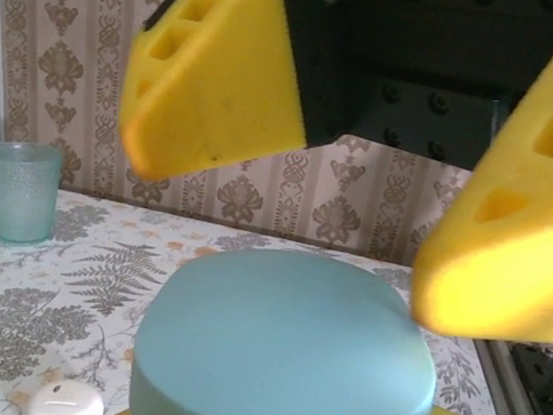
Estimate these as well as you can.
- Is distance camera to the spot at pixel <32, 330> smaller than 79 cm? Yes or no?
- yes
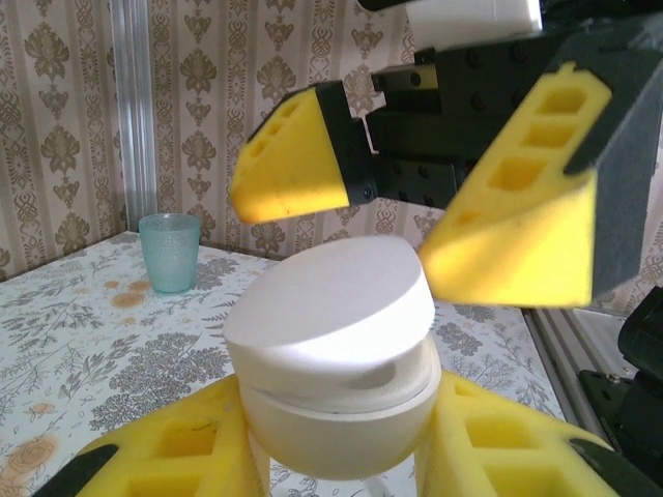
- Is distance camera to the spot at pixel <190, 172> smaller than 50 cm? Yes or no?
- no
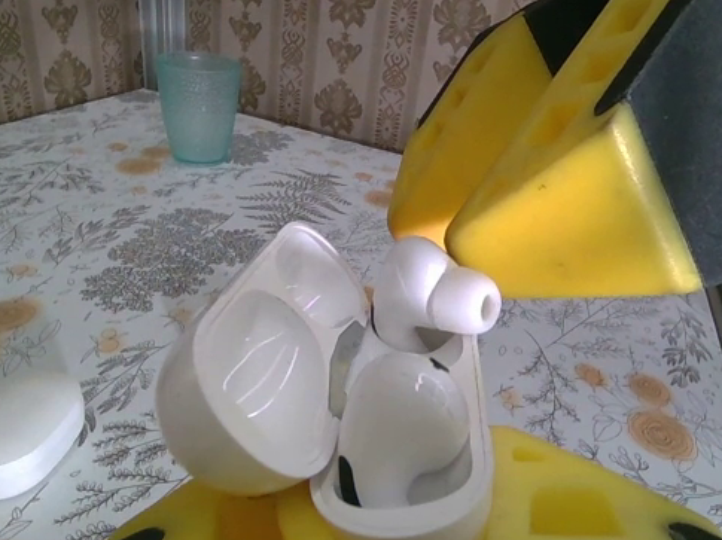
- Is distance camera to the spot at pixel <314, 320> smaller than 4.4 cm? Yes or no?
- no
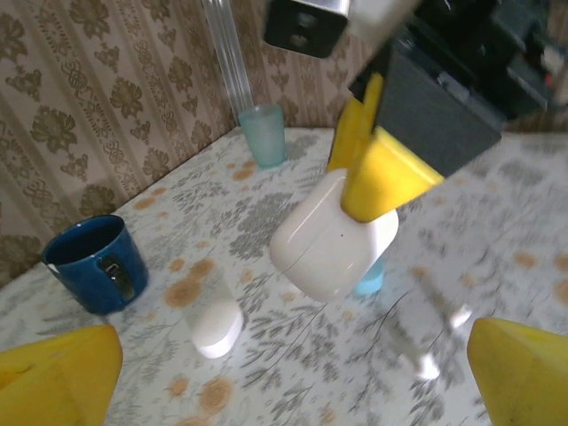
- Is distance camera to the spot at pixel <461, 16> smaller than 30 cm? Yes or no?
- yes
